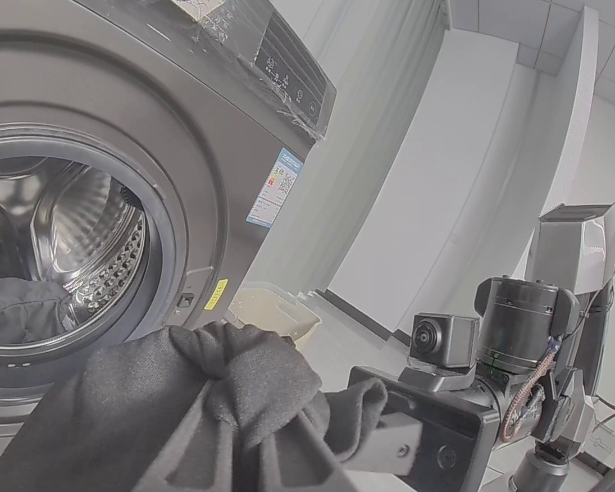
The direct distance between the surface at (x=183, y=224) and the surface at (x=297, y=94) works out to twenty-one centimetres.
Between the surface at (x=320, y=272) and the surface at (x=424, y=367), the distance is two hundred twenty-three centimetres.
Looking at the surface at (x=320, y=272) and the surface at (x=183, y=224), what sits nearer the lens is the surface at (x=183, y=224).
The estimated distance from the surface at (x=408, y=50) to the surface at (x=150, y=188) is two hundred thirty centimetres.
